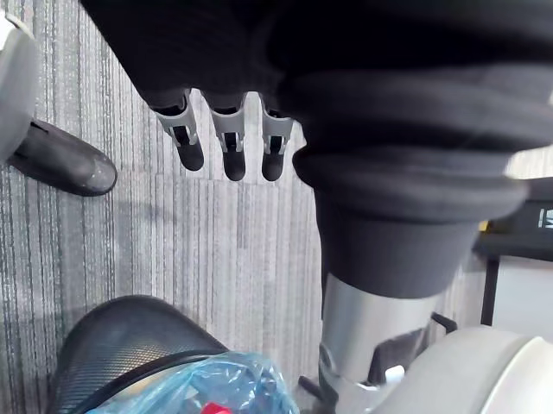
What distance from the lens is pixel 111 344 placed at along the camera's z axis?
0.233 m

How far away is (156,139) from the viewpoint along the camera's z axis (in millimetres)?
389

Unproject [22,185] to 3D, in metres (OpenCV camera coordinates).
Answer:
(-0.312, -0.036, 0.309)

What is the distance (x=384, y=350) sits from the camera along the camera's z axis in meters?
0.076

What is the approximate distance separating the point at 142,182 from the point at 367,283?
0.394 meters

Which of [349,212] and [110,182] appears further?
[110,182]

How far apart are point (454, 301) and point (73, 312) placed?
1.105 m

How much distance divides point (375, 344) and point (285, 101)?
7.1 centimetres

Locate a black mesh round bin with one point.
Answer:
(121,344)

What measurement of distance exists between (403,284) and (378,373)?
0.118 feet

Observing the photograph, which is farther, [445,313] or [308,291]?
[445,313]

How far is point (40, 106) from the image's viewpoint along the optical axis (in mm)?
312

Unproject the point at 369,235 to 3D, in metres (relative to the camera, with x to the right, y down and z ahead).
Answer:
(0.020, 0.005, 0.061)

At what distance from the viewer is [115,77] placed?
35.5 cm

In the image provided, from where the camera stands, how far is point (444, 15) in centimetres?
3.6

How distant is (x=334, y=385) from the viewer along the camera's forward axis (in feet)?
0.291

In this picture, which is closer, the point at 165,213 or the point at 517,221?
the point at 165,213

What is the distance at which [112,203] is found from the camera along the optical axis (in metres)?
0.363
